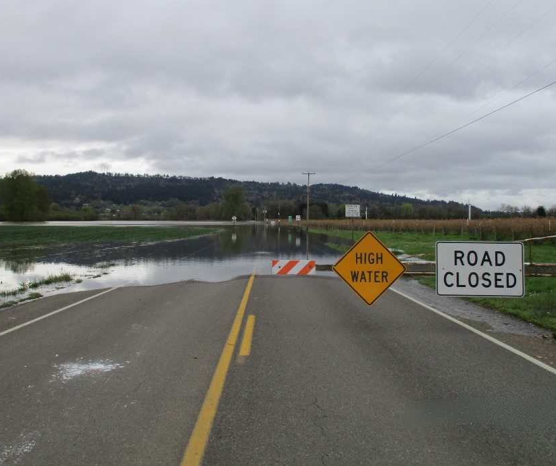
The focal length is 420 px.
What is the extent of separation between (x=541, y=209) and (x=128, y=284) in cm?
7240

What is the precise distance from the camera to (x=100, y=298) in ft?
34.2

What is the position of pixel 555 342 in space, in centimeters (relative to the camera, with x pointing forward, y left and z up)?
(672, -442, -174)

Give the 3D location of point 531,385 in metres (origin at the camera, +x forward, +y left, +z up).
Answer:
(4.78, -2.86, -1.72)

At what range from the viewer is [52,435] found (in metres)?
3.62

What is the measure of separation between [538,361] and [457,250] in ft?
6.17

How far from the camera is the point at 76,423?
12.6ft

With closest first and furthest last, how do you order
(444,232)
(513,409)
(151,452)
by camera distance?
(151,452) → (513,409) → (444,232)

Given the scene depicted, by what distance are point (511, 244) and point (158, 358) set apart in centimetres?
563

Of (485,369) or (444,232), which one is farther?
(444,232)

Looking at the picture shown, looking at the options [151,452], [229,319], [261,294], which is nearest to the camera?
[151,452]

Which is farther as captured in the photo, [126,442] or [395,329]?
[395,329]

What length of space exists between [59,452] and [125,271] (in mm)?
13612

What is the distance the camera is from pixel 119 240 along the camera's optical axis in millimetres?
36198

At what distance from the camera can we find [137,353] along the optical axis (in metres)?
5.87

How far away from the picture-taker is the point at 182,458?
3258 mm

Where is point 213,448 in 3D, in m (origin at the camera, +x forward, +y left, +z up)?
(3.40, 0.51, -1.72)

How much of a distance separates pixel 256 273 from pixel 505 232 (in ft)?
79.1

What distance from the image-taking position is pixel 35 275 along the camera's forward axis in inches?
599

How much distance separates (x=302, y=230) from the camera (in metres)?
65.2

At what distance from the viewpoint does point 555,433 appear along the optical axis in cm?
370

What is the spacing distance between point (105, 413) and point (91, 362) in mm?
1701

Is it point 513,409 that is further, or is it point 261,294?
point 261,294
